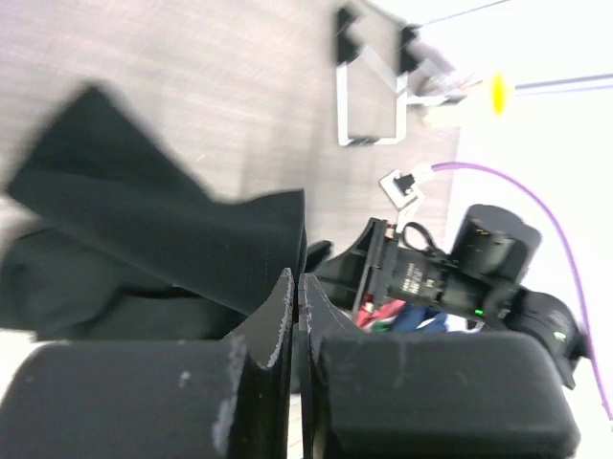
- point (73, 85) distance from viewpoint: 31.8 cm
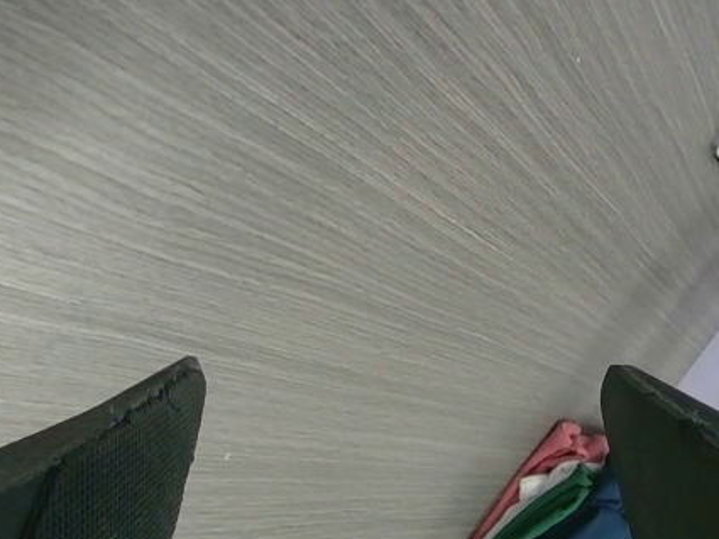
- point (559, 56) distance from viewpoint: 32.2 cm
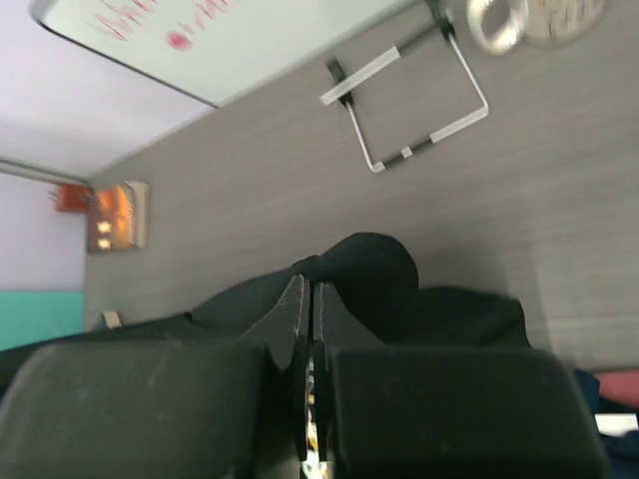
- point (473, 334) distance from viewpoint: 35.3 cm
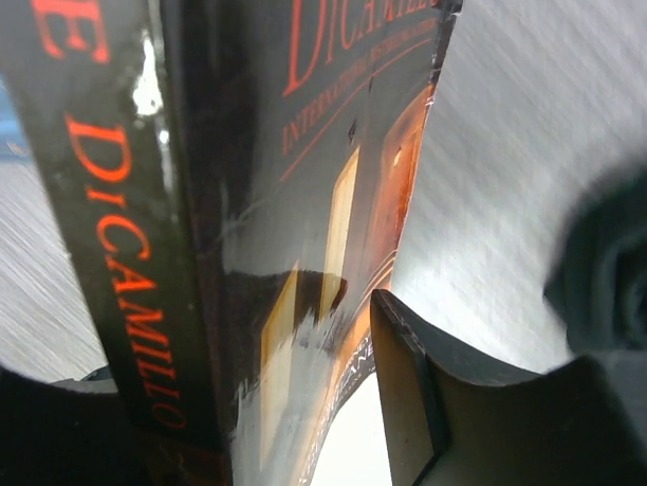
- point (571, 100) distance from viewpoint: 20.6 cm
